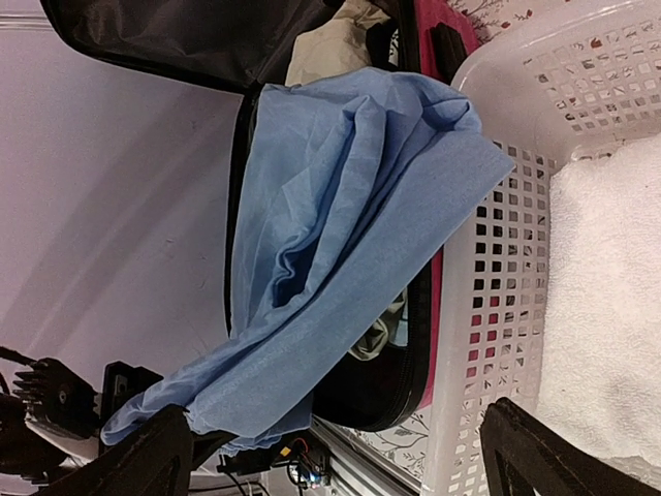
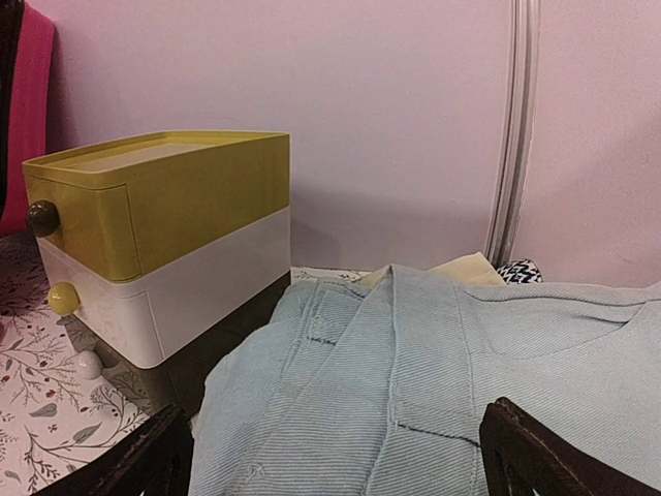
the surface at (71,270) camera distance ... 22.6 cm.
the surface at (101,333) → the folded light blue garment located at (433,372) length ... 24.9 cm.
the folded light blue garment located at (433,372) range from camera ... 14.2 cm.
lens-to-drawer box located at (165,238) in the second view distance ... 21.3 cm.
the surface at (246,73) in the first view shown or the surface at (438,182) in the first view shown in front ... The surface at (438,182) in the first view shown.
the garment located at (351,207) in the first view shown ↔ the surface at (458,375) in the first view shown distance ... 11.9 cm.
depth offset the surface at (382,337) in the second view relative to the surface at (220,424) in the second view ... 3.0 cm.
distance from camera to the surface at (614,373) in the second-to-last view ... 14.9 cm.
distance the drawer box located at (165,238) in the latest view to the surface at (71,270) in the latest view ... 10.1 cm.
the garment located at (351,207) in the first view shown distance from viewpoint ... 13.8 cm.
